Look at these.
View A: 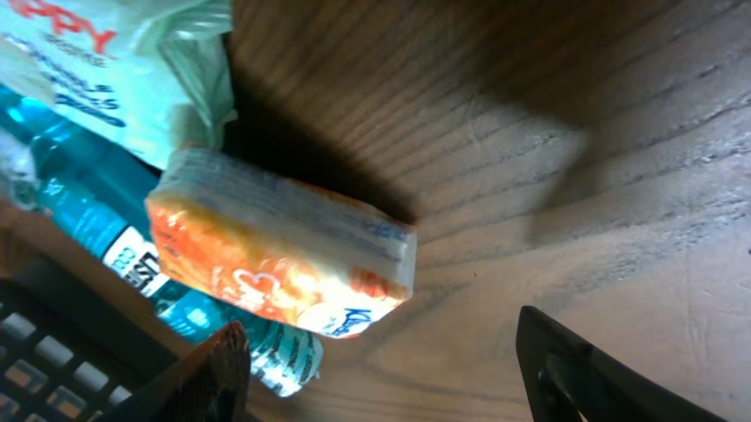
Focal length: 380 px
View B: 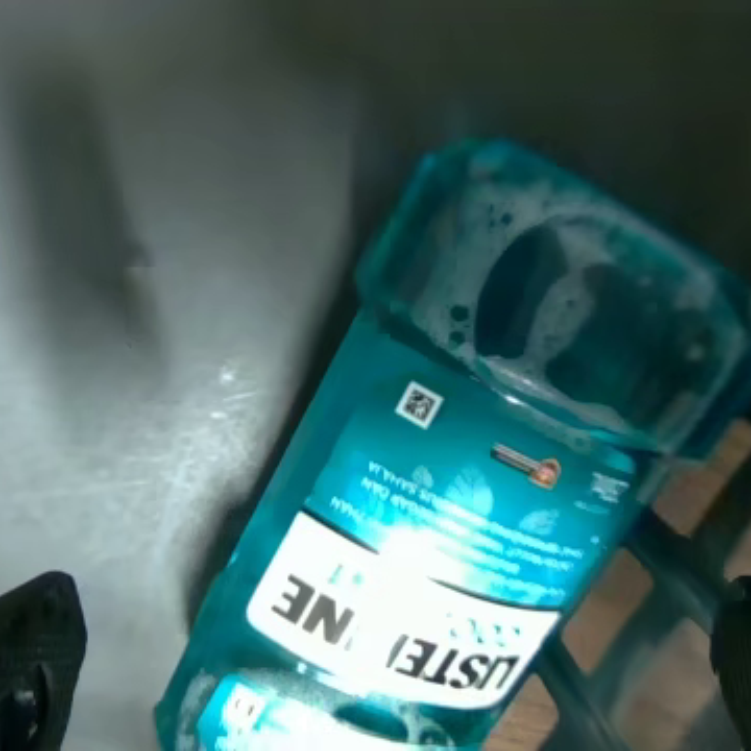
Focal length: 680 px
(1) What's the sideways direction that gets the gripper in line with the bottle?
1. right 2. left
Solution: 1
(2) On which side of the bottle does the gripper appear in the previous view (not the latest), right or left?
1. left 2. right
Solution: 2
